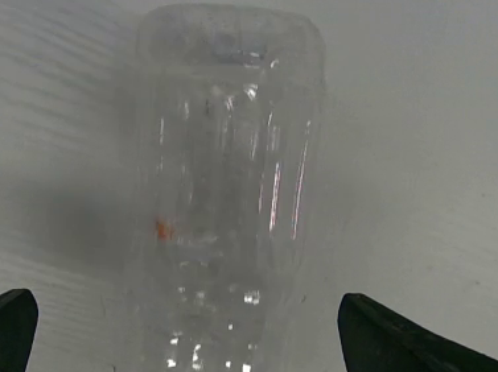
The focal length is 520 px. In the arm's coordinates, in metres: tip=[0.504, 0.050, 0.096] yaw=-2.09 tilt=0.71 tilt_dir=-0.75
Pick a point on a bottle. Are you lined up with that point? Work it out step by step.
Bottle: at (230, 75)
Where the gripper would land if it went straight down: (160, 250)
Gap right in the picture ≈ 0.028 m
Gap up in the picture ≈ 0.071 m
Picture right, in the arm's axes = (cos(yaw), sin(yaw)) = (cos(-2.09), sin(-2.09)) = (-0.496, -0.868)
Picture up, in the arm's axes = (-sin(yaw), cos(yaw)) = (0.868, -0.496)
Move = gap right × picture right + gap up × picture up = 0.028 × (-0.496, -0.868) + 0.071 × (0.868, -0.496) = (0.048, -0.060) m
Goal = tip + move = (0.504, 0.050) + (0.048, -0.060) = (0.552, -0.010) m
Length of the move = √(0.048² + (-0.060)²) = 0.077 m
Lined up (within 0.02 m)? 0.077 ≥ 0.02, so no
